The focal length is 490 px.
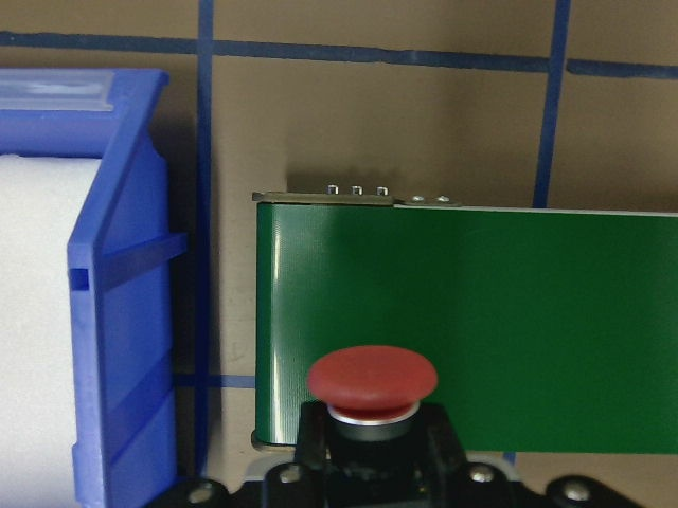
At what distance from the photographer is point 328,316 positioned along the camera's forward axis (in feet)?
0.964

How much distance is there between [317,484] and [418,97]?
0.283m

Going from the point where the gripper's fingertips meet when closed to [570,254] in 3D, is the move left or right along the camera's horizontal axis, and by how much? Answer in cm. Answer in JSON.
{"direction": "right", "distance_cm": 12.2}

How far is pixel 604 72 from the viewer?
1.104ft

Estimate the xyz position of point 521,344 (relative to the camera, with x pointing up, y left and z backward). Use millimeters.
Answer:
(-54, -109, -298)

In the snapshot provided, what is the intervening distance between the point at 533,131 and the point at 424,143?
0.250ft

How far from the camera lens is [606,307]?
0.965 ft

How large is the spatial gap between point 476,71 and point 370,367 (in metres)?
0.256

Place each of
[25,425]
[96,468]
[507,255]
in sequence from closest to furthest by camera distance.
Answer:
[96,468]
[507,255]
[25,425]

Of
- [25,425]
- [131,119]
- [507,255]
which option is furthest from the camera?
[25,425]

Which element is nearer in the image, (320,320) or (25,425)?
(320,320)

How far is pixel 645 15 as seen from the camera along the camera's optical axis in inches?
13.02

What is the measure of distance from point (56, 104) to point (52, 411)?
209 mm

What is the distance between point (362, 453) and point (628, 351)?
0.787ft

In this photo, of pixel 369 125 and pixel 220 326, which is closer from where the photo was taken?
pixel 369 125

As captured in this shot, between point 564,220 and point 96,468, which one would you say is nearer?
point 96,468

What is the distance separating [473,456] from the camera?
30.9cm

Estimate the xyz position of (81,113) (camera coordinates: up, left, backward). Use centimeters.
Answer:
(8.0, 14.6, -27.5)

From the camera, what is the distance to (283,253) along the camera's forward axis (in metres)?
0.286

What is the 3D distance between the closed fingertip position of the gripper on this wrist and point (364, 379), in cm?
2.4

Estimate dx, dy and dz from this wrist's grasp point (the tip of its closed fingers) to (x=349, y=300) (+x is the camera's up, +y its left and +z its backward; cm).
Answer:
(3.1, 0.8, -13.2)

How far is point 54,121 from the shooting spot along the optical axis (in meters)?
0.279

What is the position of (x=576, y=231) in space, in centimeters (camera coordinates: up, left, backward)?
(1.4, -13.7, -28.6)

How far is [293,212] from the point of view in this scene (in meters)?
0.281

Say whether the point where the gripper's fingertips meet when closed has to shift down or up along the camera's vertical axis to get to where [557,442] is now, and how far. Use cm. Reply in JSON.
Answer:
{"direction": "down", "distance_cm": 5.9}

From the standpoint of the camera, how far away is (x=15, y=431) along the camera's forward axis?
0.345 meters

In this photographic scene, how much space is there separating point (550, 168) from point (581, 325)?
115 millimetres
